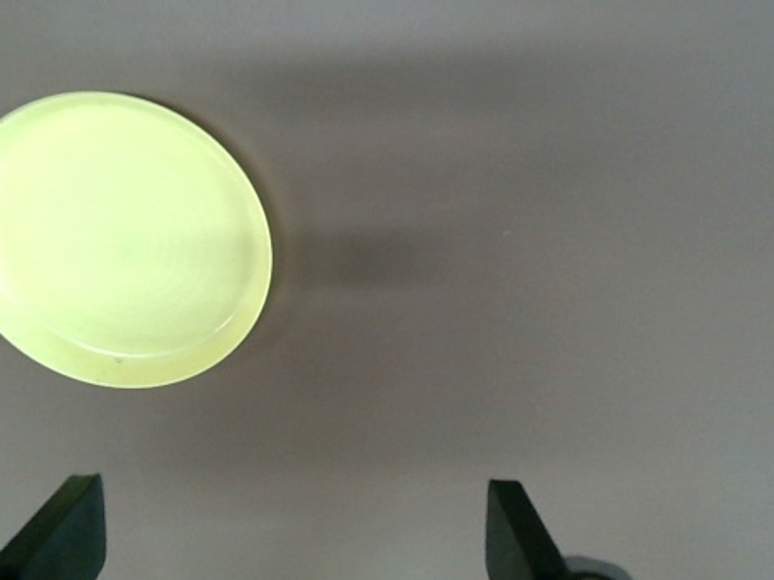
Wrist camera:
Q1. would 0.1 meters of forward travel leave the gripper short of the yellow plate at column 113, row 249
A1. Yes

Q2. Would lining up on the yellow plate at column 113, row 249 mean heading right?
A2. No

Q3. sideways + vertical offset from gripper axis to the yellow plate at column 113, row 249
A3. Left: 0.127 meters, up: 0.037 meters

